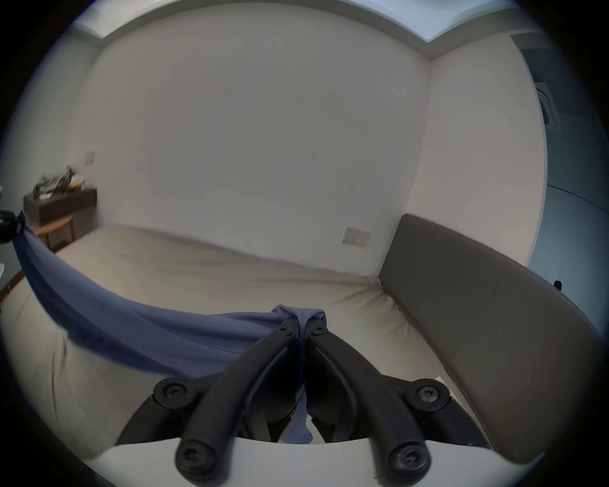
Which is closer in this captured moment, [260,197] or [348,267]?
[260,197]

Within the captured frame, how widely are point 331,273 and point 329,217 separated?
0.343m

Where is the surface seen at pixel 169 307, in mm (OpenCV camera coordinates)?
(-472, 223, 491)

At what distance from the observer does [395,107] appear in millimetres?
828

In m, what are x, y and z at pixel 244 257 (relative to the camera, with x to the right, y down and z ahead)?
(-0.343, 0.078, 0.987)

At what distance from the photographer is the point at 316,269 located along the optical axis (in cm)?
109.9

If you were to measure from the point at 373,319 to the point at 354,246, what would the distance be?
19.49 inches

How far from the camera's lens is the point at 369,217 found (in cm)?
106.2

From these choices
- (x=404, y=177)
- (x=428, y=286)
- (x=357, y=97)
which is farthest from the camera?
(x=404, y=177)

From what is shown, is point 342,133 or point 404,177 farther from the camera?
point 404,177

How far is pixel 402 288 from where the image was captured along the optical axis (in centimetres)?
90.4

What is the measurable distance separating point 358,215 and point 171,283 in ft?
3.410

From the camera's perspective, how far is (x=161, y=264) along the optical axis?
0.674 meters

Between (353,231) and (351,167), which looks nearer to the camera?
(351,167)

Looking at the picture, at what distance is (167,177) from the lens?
32.19 inches

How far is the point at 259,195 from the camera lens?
3.080 feet

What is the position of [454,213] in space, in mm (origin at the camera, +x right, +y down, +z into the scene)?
(747, -150, 688)

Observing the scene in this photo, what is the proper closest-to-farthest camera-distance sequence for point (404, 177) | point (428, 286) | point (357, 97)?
point (428, 286)
point (357, 97)
point (404, 177)

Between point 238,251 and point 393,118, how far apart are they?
1.270 meters

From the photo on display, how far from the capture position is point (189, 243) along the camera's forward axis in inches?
36.45

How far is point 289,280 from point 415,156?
1.120m

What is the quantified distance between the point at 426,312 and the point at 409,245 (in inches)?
15.46

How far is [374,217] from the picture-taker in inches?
41.96
